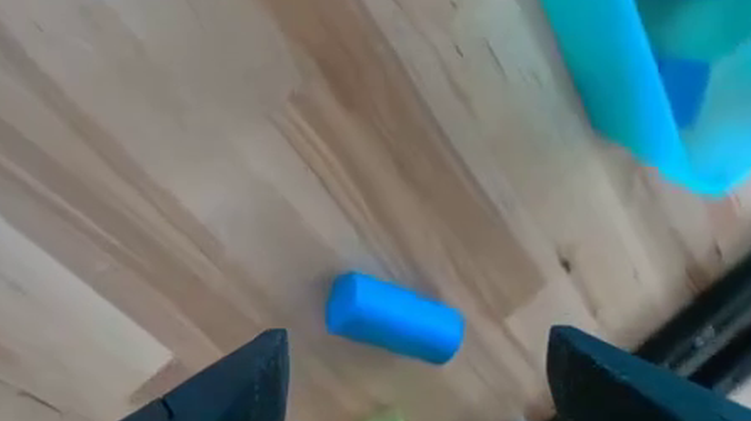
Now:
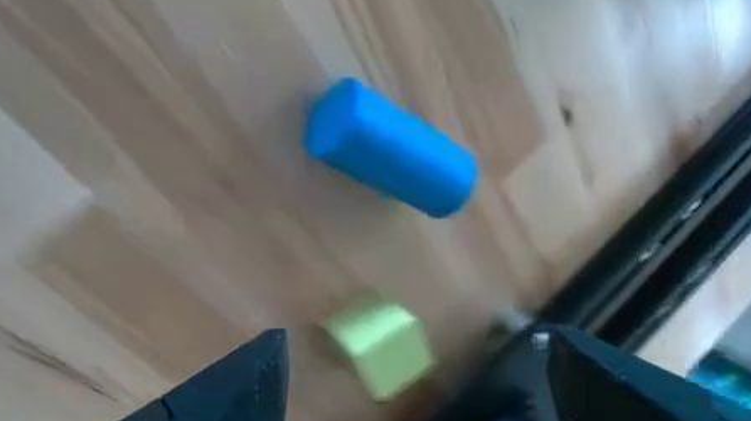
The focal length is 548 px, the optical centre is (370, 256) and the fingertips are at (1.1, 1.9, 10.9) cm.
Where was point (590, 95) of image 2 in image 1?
[590, 245]
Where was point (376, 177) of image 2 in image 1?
[381, 341]
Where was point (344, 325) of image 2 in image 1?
out of view
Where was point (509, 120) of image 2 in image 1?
[508, 274]
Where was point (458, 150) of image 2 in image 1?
[450, 313]
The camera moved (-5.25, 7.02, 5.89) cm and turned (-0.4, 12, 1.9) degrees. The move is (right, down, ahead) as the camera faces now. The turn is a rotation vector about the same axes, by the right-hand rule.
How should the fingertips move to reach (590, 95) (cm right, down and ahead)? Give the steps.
In image 1: (590, 245)
Lens distortion: small
Corrected for the turn = (590, 245) rotated by (0.4, -12, -1.9) degrees = (465, 237)
Shift in y = 237 − 95 = 142 px
Pixels from centre = 237 − 256 = -19 px
Depth = (focal length × move down − pixels from centre × move ahead) / shift = (548 × 7.02 − (-19) × 5.89) / 142 = (3846.96 − (-111.91)) / 142 = 3958.87 / 142 = 27.9 cm
Right of the camera = (x − centre x) × depth / focal length = (590 − 370) × 27.9 / 548 = 11.2 cm
Down from the camera = (y − centre y) × depth / focal length = (95 − 256) × 27.9 / 548 = -8.2 cm
Offset = (right, down, depth) − fingertips = (11.2, -8.2, 27.9) − (1.1, 1.9, 10.9) = (10.1, -10.1, 17.0) cm
Would the fingertips close on that exact spot? no
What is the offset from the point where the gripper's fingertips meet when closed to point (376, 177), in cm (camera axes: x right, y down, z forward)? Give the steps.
In image 1: (381, 341)
Lens distortion: small
Corrected for the turn = (381, 341) rotated by (0.4, -12, -1.9) degrees = (268, 340)
Shift in y = 340 − 177 = 163 px
Pixels from centre = 340 − 256 = 84 px
Depth = (focal length × move down − pixels from centre × move ahead) / shift = (548 × 7.02 − 84 × 5.89) / 163 = (3846.96 − 494.76) / 163 = 3352.2 / 163 = 20.6 cm
Right of the camera = (x − centre x) × depth / focal length = (376 − 370) × 20.6 / 548 = 0.2 cm
Down from the camera = (y − centre y) × depth / focal length = (177 − 256) × 20.6 / 548 = -3.0 cm
Offset = (right, down, depth) − fingertips = (0.2, -3.0, 20.6) − (1.1, 1.9, 10.9) = (-0.9, -4.9, 9.7) cm
Would the fingertips close on that exact spot? no
